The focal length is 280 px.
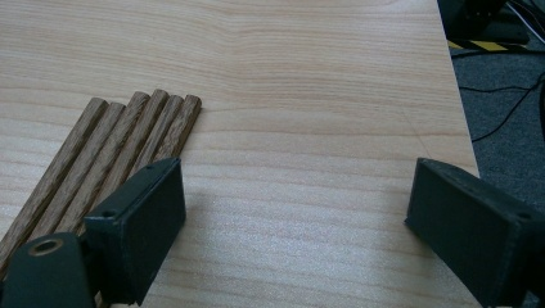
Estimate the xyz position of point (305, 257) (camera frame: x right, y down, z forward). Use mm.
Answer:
(11, 35, 95)

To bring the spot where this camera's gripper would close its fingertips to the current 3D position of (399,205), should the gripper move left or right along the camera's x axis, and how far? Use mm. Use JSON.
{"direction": "right", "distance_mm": 38}

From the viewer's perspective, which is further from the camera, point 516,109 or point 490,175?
point 516,109

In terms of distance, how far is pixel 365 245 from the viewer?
96 millimetres

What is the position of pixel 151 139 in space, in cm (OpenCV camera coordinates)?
(-4.8, -0.6, 11.1)

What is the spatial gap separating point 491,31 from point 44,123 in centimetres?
135.8

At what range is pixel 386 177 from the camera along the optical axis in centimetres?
10.9

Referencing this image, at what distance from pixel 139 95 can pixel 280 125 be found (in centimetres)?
6.3

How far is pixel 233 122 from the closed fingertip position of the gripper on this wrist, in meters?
0.034

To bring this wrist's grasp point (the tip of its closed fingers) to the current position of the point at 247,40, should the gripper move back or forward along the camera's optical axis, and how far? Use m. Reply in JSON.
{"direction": "forward", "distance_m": 0.034}

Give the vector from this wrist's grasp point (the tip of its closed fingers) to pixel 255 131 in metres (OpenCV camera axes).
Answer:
(-0.016, -0.016, 0.007)

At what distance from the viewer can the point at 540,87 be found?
913mm

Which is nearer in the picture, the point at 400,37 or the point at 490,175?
the point at 400,37

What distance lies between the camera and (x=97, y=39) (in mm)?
148

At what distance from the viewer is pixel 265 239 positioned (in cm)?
9.8

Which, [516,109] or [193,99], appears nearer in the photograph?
[193,99]

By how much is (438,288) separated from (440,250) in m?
0.024

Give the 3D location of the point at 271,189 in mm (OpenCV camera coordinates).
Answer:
(0, 14, 107)

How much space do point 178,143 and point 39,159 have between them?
0.058 metres

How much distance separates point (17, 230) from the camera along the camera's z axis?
0.307 ft

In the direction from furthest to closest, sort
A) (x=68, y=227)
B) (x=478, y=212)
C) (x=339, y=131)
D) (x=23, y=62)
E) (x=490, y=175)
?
1. (x=490, y=175)
2. (x=23, y=62)
3. (x=339, y=131)
4. (x=68, y=227)
5. (x=478, y=212)

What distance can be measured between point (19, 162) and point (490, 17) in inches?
55.15

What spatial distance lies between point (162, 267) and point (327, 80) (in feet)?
0.343

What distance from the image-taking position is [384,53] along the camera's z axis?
14.2cm

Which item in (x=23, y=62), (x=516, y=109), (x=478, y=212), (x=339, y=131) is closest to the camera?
(x=478, y=212)

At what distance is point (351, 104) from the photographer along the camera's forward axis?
12.6 cm

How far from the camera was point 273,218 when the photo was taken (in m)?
0.101
